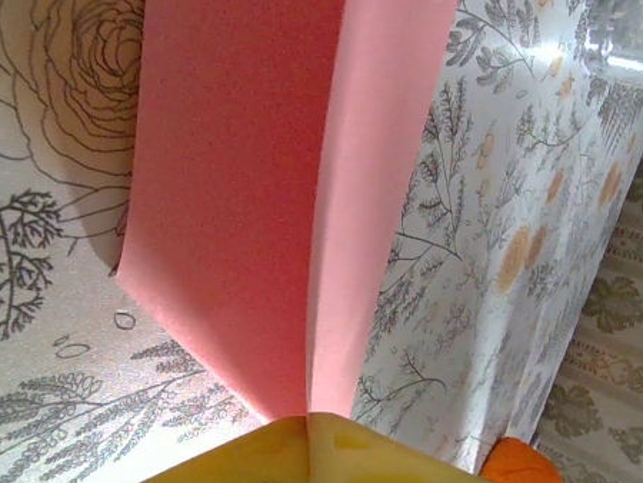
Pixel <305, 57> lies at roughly 2.8 inches from the camera.
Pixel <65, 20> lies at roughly 2.9 inches from the camera.
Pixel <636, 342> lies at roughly 24.4 inches from the camera.
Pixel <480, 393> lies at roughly 14.0 inches from the camera.
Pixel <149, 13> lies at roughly 3.2 inches from the camera.
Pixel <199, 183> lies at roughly 3.3 inches from the camera.
